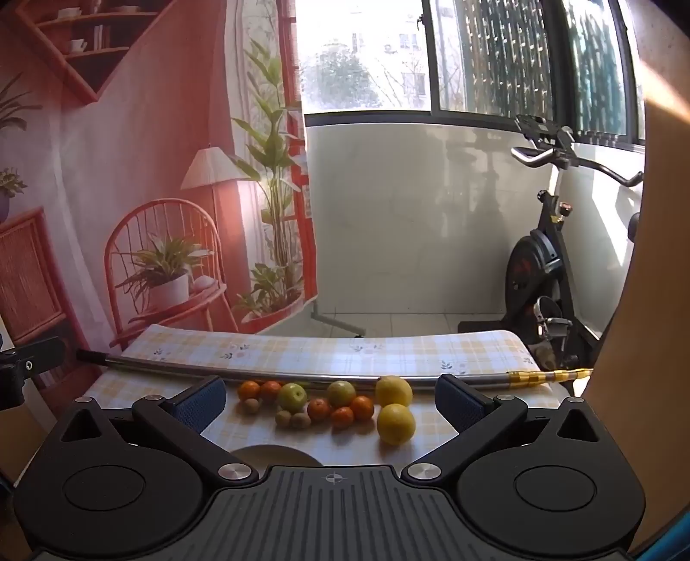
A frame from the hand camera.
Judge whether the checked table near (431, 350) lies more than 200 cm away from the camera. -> No
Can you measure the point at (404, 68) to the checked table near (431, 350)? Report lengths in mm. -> 1383 mm
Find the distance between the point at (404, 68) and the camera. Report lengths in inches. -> 48.7 in
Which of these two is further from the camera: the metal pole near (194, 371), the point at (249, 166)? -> The point at (249, 166)
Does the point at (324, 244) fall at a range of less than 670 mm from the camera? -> No
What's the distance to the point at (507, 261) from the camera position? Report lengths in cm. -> 150.6 cm
